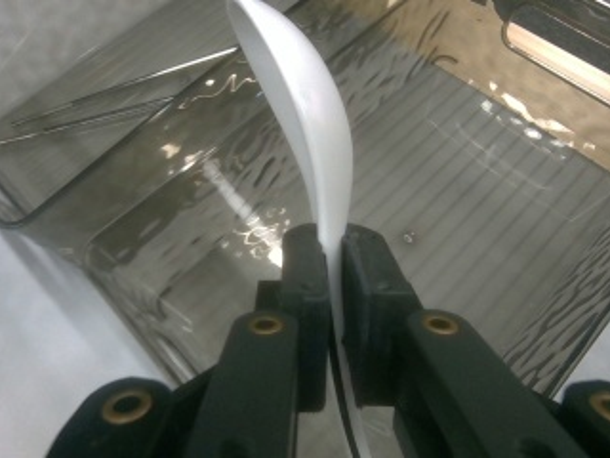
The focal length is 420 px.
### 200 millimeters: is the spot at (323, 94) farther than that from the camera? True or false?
False

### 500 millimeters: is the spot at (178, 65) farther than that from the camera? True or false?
False

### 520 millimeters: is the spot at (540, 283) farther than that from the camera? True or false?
False

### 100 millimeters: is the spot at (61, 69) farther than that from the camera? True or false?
True

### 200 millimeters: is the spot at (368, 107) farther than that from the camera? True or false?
True

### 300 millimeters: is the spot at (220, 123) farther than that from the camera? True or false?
False

